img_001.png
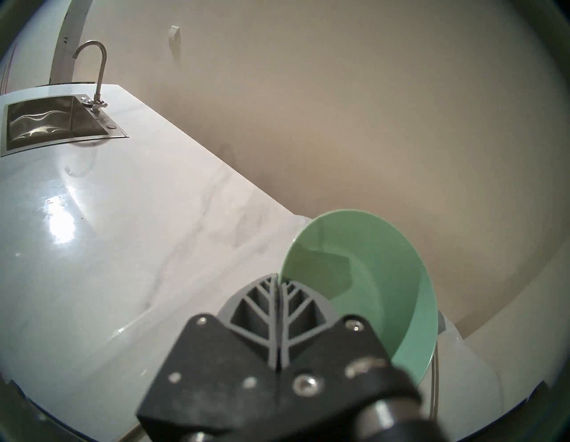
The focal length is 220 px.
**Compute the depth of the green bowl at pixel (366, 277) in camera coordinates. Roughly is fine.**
18 cm

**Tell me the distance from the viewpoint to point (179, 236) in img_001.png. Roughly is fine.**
48 cm

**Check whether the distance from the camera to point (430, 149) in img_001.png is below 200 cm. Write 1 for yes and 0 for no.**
1

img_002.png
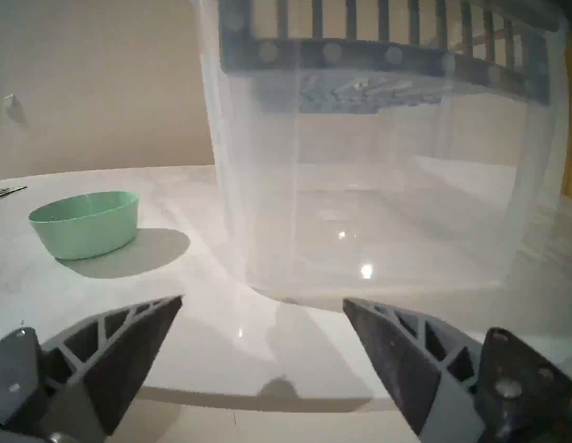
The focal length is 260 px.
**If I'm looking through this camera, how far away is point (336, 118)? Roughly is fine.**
14 cm

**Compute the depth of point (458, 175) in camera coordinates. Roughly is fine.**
16 cm

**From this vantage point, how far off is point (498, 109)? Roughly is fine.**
14 cm

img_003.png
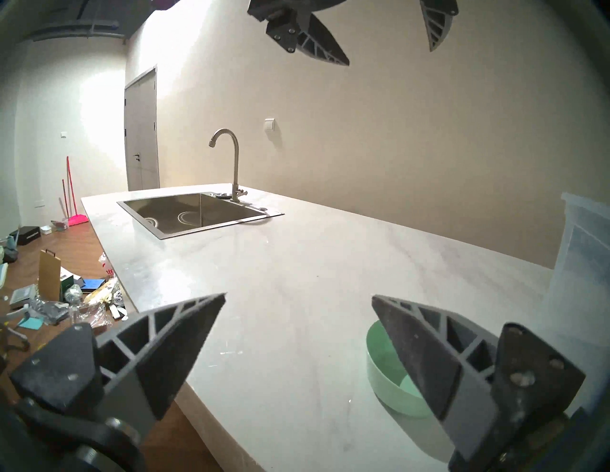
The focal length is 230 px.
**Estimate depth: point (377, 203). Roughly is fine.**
117 cm

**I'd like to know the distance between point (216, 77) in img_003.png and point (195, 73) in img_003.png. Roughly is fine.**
34 cm

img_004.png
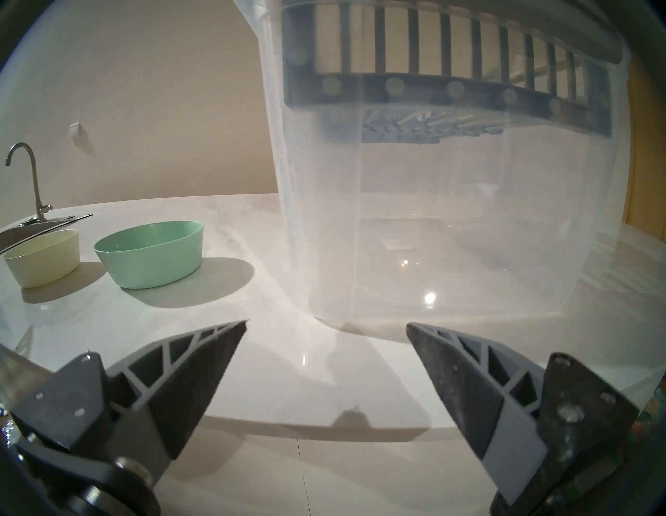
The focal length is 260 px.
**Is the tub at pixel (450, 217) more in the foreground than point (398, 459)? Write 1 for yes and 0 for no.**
0

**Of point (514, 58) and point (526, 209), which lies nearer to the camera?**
point (514, 58)

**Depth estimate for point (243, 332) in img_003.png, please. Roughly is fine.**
29 cm

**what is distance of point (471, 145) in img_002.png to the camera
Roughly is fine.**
15 cm

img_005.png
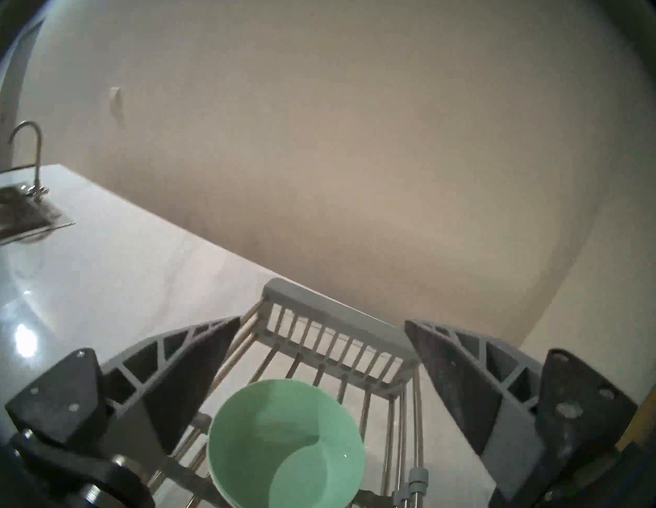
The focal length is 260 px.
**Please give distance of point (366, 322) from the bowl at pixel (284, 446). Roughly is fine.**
16 cm

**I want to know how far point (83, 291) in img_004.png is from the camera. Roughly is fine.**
23 cm

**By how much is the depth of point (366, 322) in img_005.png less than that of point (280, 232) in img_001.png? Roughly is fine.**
35 cm

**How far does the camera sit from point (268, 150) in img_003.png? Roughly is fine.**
154 cm

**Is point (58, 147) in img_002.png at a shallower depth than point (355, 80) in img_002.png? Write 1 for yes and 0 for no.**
0

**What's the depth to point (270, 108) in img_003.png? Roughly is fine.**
146 cm

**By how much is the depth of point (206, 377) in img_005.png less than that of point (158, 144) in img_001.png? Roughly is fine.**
68 cm

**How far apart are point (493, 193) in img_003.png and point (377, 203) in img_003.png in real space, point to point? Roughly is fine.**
51 cm

